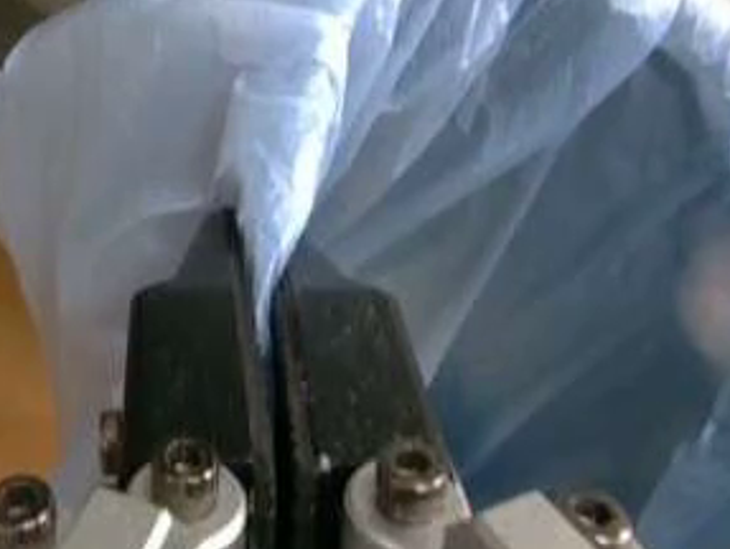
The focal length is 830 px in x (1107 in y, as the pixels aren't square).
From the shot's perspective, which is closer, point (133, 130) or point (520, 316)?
point (133, 130)

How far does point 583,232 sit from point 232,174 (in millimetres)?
115

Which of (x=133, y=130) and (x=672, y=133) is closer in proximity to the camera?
(x=133, y=130)

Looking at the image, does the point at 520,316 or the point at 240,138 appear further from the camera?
the point at 520,316

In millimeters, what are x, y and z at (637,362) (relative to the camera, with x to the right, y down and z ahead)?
(66, 16, 228)

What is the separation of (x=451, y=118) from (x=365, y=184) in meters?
0.022

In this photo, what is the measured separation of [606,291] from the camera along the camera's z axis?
22.1 centimetres

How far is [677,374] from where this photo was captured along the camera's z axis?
0.747ft

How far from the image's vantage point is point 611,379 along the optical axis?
23.0cm

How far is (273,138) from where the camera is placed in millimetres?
126

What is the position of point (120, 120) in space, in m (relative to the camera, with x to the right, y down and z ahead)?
(-0.041, -0.019, 0.131)

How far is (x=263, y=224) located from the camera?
0.396ft

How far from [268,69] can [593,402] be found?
0.447 feet

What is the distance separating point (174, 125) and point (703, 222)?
13.8cm

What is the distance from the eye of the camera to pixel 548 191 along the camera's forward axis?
208mm

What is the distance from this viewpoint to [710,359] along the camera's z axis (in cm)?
22.4

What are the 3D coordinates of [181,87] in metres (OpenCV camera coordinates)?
(-0.030, -0.023, 0.130)

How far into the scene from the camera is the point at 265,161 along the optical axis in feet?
0.408

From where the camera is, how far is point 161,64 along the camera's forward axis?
0.130 meters

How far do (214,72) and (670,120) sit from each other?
121 mm

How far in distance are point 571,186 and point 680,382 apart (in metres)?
0.050
